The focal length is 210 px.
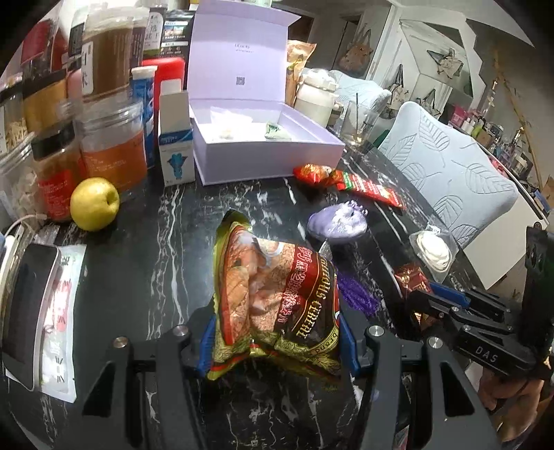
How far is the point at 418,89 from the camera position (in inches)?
62.23

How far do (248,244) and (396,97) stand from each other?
242.7 cm

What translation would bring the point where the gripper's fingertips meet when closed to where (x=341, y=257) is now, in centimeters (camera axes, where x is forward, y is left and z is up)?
(9.4, -7.3, 1.0)

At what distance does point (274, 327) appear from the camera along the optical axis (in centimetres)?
8.3

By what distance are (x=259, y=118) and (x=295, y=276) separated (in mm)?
445

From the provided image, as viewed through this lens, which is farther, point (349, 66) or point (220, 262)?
point (349, 66)

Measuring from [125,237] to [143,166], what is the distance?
92mm

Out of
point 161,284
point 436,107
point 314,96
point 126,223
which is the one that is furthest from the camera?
point 436,107

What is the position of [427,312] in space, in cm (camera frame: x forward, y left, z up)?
(14.3, -13.3, -6.9)

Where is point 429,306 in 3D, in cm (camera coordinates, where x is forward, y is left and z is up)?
(14.2, -13.4, -6.3)

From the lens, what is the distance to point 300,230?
23.9 cm

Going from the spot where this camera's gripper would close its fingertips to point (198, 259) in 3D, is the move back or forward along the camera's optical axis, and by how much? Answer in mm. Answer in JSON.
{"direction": "forward", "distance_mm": 53}

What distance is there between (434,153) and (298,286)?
60.6cm

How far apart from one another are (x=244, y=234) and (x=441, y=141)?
0.640m

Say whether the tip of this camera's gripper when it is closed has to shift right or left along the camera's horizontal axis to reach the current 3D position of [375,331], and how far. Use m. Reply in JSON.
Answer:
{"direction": "right", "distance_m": 0.040}

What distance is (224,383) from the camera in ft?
0.390

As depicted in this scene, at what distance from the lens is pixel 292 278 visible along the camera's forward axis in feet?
0.291

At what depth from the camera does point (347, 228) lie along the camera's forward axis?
0.193 m

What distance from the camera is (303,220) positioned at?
250mm

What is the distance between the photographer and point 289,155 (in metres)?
0.281

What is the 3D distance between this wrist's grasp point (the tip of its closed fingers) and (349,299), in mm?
90

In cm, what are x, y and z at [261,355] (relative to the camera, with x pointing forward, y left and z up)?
(8.5, 0.7, -5.5)

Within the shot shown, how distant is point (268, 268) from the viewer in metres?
0.086

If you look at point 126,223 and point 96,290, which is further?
point 126,223

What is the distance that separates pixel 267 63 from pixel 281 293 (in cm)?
49.1

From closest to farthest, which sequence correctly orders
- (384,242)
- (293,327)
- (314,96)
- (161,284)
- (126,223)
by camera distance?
(293,327) < (161,284) < (126,223) < (384,242) < (314,96)
